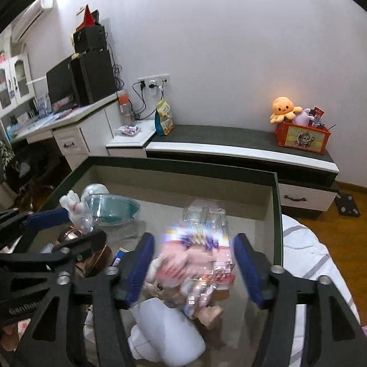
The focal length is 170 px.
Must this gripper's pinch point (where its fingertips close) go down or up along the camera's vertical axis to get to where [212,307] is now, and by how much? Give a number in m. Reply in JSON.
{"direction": "down", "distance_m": 0.038}

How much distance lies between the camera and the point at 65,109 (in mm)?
1103

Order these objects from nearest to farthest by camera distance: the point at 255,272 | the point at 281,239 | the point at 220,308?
the point at 255,272
the point at 220,308
the point at 281,239

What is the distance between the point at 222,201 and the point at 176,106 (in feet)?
3.609

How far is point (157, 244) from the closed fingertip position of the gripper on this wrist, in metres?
0.071

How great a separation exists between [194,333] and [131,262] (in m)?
0.067

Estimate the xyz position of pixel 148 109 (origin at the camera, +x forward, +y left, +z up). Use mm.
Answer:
(1196, 260, 551)

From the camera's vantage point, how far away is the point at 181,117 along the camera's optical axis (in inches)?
46.79

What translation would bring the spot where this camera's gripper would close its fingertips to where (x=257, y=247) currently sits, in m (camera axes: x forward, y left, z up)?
(0.035, -0.069, -0.022)

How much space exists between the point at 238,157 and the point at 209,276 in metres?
0.837

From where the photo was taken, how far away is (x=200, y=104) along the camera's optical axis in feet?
3.565

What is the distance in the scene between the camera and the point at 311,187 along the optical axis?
2.580 ft

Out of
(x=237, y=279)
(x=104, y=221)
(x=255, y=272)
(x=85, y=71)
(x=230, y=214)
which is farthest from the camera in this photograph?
(x=85, y=71)

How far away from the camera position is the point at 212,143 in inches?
37.90

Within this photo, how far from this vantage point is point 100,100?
96.1cm

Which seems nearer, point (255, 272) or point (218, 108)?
point (255, 272)

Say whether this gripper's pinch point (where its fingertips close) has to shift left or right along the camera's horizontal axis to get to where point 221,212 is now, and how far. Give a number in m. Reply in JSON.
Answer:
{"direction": "right", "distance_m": 0.032}

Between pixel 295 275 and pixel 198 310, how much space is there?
0.110 metres

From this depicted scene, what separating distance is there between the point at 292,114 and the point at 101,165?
0.946 m

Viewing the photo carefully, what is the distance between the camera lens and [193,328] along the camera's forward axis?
8.7 cm

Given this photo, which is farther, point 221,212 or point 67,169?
point 67,169

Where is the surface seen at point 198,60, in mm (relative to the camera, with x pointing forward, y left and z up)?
(888, -83, 772)

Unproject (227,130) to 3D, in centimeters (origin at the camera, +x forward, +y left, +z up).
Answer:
(108.6, -28.8, 35.3)

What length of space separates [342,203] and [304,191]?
0.586 m

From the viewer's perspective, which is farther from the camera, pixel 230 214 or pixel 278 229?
pixel 230 214

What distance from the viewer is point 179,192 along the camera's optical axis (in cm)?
22.4

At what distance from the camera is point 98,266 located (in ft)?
0.482
